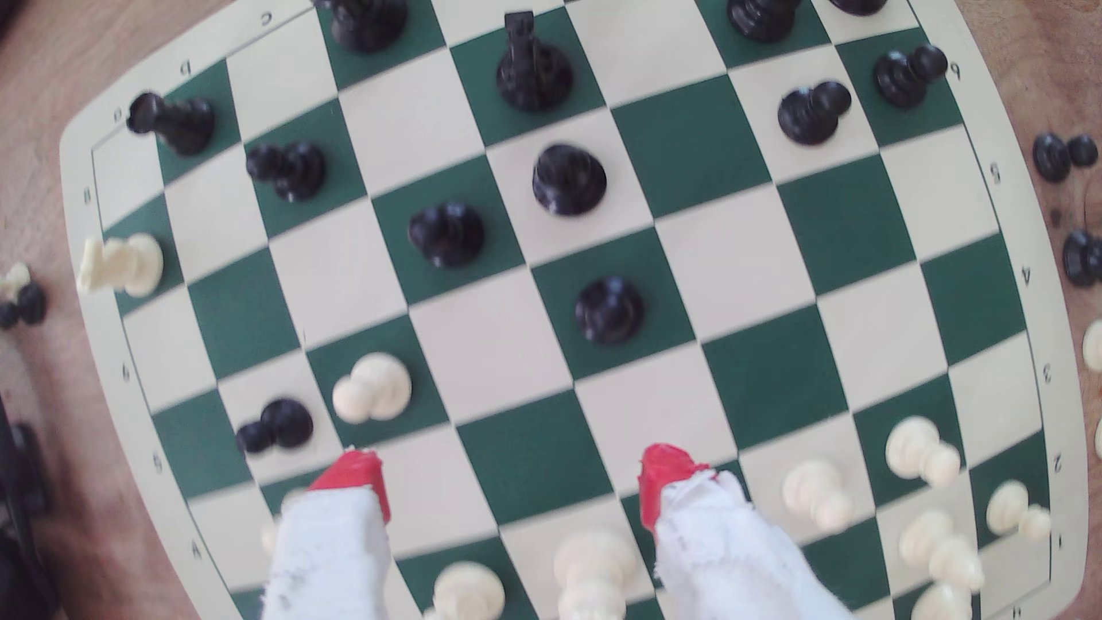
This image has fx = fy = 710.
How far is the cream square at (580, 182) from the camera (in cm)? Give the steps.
Physical span ≈ 3.7 cm
Edges: (507, 209), (631, 164)
Span in the image = √((631 − 507)² + (209 − 164)²) = 132 px
Distance = focal length × physical span ÷ span in the image = 710 × 3.7 ÷ 132 = 19.9 cm
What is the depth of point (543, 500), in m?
0.203
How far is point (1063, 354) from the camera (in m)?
0.193
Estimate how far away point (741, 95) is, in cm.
19.2
